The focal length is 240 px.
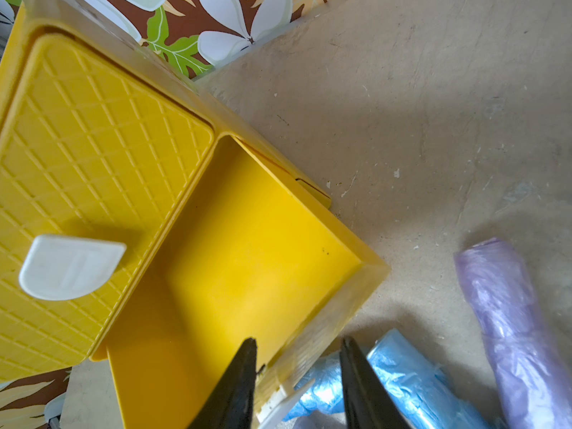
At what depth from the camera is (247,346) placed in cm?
8.8

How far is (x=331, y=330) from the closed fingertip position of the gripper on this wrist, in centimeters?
3.5

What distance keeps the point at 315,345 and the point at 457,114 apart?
212 mm

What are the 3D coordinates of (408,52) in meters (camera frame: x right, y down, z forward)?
(0.126, -0.154, 0.240)

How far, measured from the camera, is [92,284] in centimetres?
13.3

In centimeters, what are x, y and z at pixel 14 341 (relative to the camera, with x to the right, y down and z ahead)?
(-14.8, 6.5, 13.8)

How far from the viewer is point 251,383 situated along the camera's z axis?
0.088 metres

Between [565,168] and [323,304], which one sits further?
[565,168]

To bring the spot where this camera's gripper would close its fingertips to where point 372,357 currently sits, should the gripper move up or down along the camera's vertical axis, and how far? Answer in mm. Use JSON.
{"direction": "down", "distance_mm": 48}

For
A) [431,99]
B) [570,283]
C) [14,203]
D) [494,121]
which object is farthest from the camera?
[431,99]

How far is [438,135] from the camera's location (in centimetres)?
20.8

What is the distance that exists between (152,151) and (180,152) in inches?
0.52

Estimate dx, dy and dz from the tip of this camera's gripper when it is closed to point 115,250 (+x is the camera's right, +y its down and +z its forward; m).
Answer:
(-0.094, -0.033, 0.035)

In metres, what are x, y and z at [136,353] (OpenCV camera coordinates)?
(-0.120, 0.105, 0.200)

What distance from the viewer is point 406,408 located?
16.0 centimetres

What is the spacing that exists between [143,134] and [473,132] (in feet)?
0.777

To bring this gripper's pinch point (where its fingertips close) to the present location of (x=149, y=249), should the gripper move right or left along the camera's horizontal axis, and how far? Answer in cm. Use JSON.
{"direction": "left", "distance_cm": 8.8}

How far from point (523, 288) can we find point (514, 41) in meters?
0.187

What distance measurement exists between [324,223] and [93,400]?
63.7cm

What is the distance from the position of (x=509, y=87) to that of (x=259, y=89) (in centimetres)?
29.8

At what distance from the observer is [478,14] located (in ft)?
0.682

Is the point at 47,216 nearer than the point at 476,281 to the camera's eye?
Yes

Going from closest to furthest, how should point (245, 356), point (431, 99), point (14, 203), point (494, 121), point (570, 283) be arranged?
point (245, 356)
point (14, 203)
point (570, 283)
point (494, 121)
point (431, 99)

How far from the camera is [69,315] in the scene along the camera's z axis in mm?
148

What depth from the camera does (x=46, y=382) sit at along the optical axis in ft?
1.903

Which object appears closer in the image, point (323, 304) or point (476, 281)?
point (323, 304)

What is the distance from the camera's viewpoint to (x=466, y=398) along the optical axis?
0.542 feet
